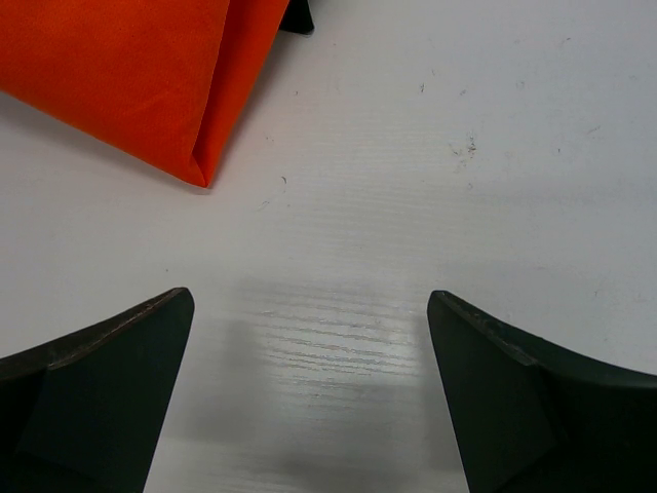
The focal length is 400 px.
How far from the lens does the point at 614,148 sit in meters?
0.191

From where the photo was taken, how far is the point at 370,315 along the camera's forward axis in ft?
0.581

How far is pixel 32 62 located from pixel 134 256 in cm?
9.4

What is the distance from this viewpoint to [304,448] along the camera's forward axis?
162 millimetres

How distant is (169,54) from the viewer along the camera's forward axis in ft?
0.560

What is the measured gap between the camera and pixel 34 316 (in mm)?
194

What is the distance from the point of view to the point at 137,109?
0.178 meters

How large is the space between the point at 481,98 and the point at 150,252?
187 millimetres

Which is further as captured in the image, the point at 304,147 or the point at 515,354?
the point at 304,147

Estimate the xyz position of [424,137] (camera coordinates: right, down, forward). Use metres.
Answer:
(0.051, -0.059, 0.204)

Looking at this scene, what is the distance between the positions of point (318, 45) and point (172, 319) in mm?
180

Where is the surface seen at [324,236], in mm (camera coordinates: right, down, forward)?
(0, -8, 192)

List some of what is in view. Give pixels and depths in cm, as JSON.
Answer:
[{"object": "folded orange t-shirt", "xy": [134, 72], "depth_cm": 17.1}, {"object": "black t-shirt", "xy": [299, 15], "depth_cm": 23.1}]

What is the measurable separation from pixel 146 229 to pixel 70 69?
7.7cm

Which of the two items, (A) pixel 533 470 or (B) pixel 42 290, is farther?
(B) pixel 42 290

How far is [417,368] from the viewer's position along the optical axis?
6.60 inches

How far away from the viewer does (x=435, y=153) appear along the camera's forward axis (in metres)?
0.200
